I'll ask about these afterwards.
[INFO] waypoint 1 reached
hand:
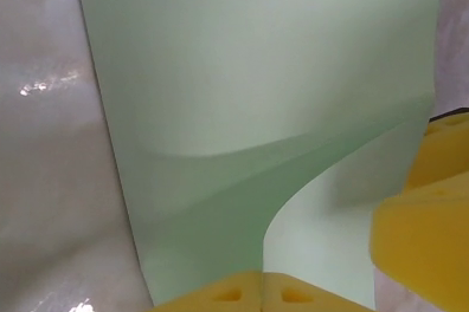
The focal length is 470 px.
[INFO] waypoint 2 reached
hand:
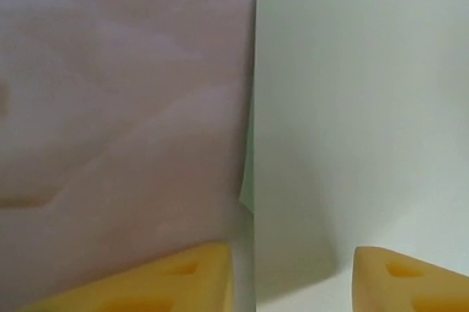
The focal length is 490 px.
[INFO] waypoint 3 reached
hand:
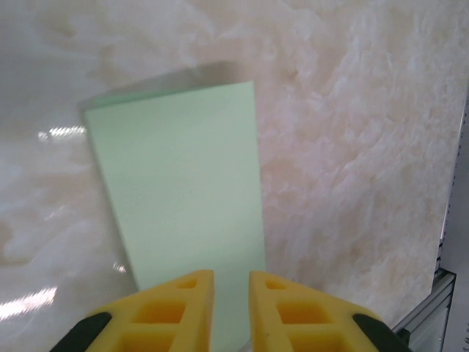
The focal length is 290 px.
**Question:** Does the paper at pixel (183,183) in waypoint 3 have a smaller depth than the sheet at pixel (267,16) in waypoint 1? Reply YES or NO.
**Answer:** NO

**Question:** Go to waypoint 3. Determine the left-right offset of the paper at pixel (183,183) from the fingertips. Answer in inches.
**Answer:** 1.1 left

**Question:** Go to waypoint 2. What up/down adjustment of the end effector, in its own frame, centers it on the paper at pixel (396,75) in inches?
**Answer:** 1.2 up

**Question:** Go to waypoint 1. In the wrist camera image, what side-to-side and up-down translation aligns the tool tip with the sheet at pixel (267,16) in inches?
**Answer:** 0.0 right / 1.8 up

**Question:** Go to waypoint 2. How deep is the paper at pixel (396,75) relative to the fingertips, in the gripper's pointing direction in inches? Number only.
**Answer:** 1.0

